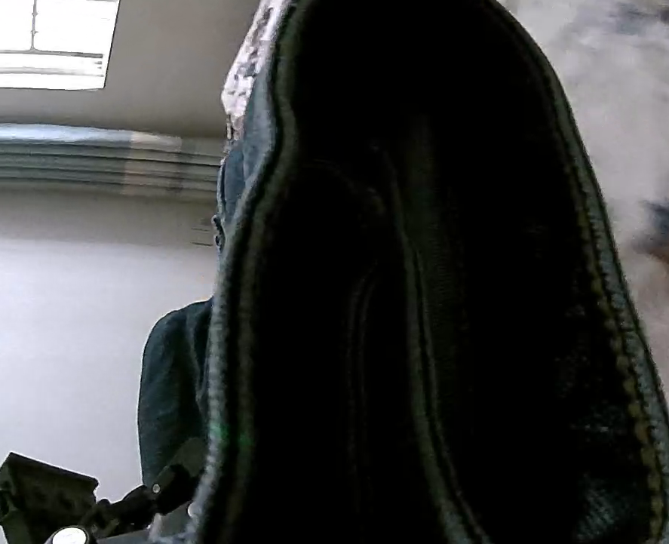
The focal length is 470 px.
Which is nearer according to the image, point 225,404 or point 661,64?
point 225,404

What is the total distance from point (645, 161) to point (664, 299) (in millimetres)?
67

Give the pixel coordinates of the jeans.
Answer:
(434,317)

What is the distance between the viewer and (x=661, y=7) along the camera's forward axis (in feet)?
0.542

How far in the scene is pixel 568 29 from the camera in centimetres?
22.0

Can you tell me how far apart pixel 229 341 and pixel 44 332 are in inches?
95.62

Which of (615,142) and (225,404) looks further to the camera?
(615,142)

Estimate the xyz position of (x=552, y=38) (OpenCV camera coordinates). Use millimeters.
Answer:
(127, -143, 231)

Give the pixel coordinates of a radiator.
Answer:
(10, 159)

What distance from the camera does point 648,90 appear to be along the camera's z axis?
0.582ft

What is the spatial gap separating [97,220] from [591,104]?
2547 millimetres

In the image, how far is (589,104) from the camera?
210 millimetres

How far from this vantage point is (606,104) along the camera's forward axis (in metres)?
0.200

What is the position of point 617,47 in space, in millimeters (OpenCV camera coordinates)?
(147, -123, 192)

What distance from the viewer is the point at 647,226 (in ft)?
0.589

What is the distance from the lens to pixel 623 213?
7.57 inches

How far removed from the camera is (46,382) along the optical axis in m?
1.911

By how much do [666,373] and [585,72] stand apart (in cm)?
16.4
